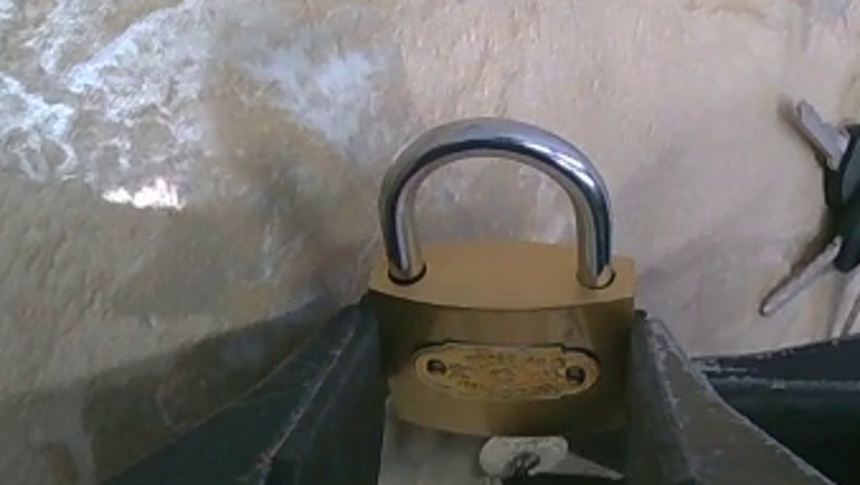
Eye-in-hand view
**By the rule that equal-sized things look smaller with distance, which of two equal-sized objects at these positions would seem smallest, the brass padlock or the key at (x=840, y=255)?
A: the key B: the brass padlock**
A

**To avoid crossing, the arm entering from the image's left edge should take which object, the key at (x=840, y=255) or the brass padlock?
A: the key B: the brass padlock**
B

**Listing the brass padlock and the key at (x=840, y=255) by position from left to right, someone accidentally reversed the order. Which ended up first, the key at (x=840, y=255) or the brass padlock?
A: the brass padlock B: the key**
B

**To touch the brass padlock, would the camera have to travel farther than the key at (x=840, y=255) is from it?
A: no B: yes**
A

